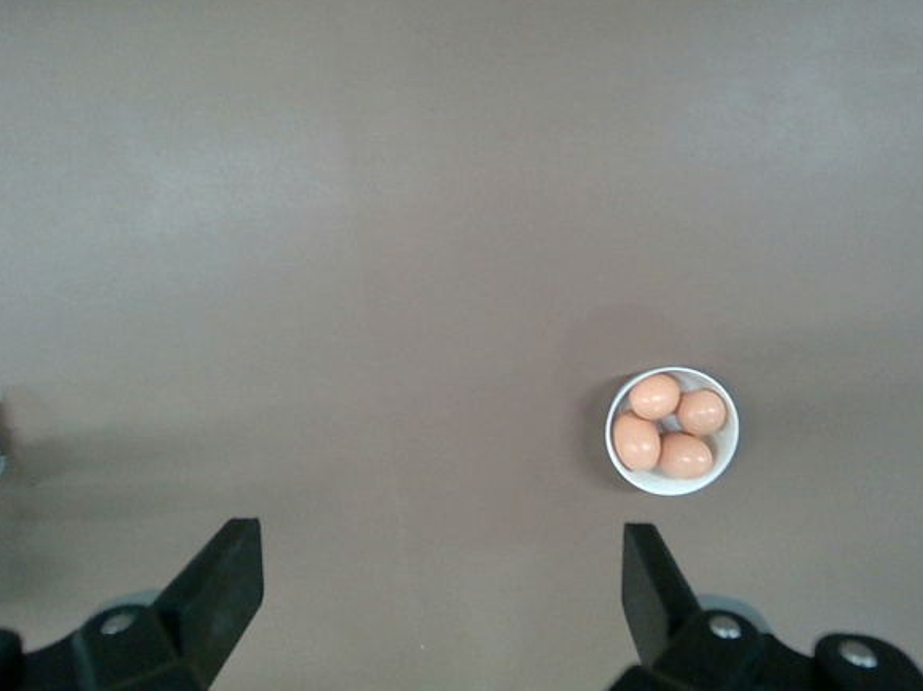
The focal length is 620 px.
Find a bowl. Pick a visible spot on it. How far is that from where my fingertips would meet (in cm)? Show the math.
Where the fingertips would meet: at (447, 536), depth ≈ 16.4 cm
Bowl: at (691, 380), depth ≈ 56.6 cm
Forward = object depth - fingertip depth = 56.6 - 16.4 = 40.2 cm
Right of the fingertips ≈ 19.8 cm
Down from the fingertips ≈ 0.3 cm
Total distance = √(forward² + right² + down²) = √(40.2² + 19.8² + 0.3²) = 44.8 cm
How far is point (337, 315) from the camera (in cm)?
58.4
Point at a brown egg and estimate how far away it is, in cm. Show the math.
Pixel: (634, 436)
Opposite edges: (636, 415), (636, 470)
Size in the image = 470 - 415 = 55 px
True size ≈ 4.9 cm
Distance from the camera = focal length · true size / size in the image = 620 · 4.9 / 55 = 55.2 cm
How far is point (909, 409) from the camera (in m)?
0.585
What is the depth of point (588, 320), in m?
0.580
